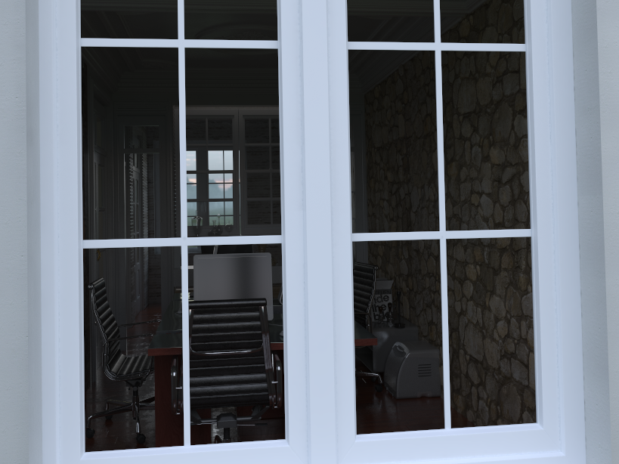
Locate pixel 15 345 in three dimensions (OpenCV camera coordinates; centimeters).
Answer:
(-82, 32, 188)

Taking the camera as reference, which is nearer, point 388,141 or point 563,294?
point 563,294

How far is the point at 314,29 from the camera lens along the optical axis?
6.00 ft

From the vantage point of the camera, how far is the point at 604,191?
6.93 feet

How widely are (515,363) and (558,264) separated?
2.17 meters

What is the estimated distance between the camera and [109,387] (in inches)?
228

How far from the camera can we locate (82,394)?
5.90 feet

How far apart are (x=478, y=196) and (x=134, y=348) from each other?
4.54 meters

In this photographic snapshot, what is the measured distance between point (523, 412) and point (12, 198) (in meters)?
3.09

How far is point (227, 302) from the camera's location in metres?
3.50

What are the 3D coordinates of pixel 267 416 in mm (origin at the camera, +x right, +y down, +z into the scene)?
(-297, 1311, 4852)

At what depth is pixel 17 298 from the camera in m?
1.87

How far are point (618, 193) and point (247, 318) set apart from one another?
6.65 ft

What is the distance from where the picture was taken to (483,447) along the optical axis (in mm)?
1950

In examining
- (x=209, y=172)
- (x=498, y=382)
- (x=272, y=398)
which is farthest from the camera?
(x=209, y=172)

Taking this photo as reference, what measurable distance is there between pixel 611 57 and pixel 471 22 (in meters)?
2.48

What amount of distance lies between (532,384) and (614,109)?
2089mm

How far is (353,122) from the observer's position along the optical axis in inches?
298

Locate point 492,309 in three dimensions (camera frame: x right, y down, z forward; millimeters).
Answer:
(1147, 483, 4252)

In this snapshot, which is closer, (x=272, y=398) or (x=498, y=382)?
(x=272, y=398)

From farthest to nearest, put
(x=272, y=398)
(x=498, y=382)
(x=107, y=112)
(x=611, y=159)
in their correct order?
(x=107, y=112) > (x=498, y=382) > (x=272, y=398) > (x=611, y=159)

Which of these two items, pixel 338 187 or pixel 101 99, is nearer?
pixel 338 187

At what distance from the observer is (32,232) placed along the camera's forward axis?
166 centimetres
